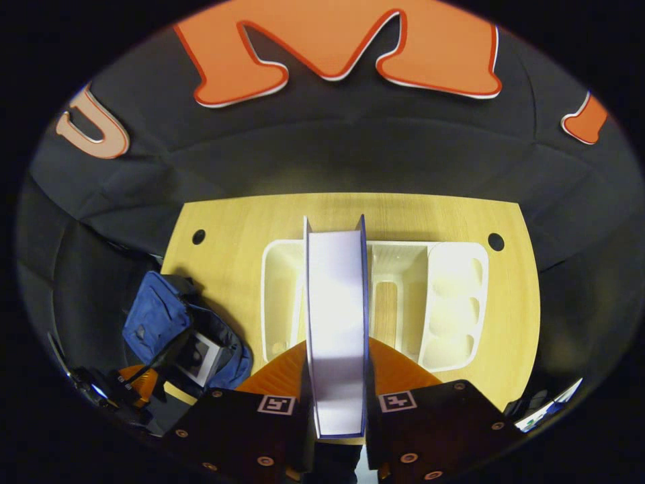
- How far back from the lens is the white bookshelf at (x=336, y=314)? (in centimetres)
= 11.2
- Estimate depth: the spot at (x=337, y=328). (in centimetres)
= 11.1
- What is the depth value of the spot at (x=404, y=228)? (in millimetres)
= 489
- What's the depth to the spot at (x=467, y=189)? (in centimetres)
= 42.6
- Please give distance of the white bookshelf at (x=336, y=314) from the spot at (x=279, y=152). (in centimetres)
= 32.3
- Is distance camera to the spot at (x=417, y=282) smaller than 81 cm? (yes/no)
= yes
